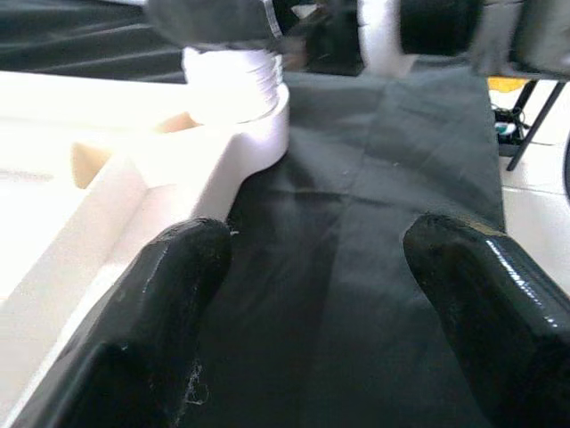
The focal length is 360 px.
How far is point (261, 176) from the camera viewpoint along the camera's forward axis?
0.775 ft

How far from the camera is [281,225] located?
8.19 inches

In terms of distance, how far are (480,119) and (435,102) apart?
35mm

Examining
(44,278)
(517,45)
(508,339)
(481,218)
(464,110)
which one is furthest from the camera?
(464,110)

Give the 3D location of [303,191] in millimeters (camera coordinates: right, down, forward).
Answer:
(9, -14, 224)

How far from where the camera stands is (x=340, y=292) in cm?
17.6

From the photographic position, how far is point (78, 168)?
7.95 inches

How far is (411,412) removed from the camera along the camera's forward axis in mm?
138

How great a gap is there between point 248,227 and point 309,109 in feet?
0.395

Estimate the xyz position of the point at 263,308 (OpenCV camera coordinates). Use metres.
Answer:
(-0.012, 0.046, 0.175)

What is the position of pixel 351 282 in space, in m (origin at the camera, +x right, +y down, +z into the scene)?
(0.031, 0.034, 0.179)

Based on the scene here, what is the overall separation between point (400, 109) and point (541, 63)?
6.20 inches

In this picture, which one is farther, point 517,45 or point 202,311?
point 517,45

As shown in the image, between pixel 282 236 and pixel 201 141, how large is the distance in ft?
0.234

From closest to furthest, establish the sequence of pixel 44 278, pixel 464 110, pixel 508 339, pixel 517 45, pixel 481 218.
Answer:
pixel 508 339 < pixel 517 45 < pixel 44 278 < pixel 481 218 < pixel 464 110

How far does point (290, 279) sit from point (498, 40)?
13.2cm

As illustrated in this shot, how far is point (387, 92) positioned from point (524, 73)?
16.9cm

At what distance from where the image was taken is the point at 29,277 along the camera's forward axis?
146 mm

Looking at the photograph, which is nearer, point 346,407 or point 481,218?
point 346,407

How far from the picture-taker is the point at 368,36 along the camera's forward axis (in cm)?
12.8

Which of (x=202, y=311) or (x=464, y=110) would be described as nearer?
(x=202, y=311)

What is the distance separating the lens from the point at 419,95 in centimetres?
27.8

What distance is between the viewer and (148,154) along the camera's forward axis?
206mm
